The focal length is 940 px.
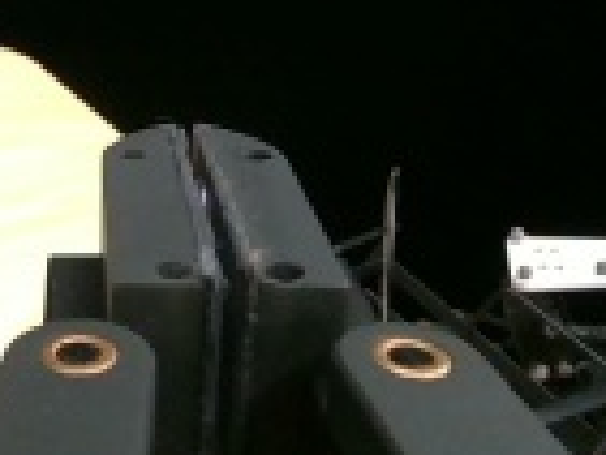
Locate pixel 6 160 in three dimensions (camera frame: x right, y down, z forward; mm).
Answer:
(-183, -40, 554)

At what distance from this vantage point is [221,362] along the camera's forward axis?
0.280ft

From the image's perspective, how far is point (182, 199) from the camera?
0.317 ft

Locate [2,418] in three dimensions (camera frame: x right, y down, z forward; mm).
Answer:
(-20, 13, 62)

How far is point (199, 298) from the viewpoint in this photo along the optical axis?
0.082m

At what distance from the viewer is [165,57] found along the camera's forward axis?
1.672 m

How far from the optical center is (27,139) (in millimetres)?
589

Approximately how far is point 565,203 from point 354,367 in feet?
4.408

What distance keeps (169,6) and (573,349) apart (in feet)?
4.371

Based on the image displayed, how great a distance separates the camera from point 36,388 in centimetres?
6.5

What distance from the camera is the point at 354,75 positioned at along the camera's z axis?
1.493 meters

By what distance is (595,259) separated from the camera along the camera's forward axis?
461 millimetres

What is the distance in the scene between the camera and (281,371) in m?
0.083

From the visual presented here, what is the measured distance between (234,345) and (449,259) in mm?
1404

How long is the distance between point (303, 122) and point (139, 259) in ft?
4.860

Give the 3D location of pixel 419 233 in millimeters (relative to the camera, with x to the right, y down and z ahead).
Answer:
(165, 7, 1487)
